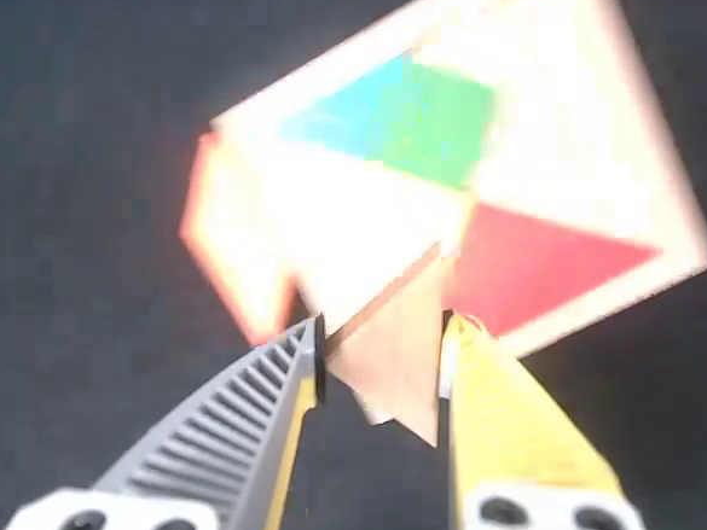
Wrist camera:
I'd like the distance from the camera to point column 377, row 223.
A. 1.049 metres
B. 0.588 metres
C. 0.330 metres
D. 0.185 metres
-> D
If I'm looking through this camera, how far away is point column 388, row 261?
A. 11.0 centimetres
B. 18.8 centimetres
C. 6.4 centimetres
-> B
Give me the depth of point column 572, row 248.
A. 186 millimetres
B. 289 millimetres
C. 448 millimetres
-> A
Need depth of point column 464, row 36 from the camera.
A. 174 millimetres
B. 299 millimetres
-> A
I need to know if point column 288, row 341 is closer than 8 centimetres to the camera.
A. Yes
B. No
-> B
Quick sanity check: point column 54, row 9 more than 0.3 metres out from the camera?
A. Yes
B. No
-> B
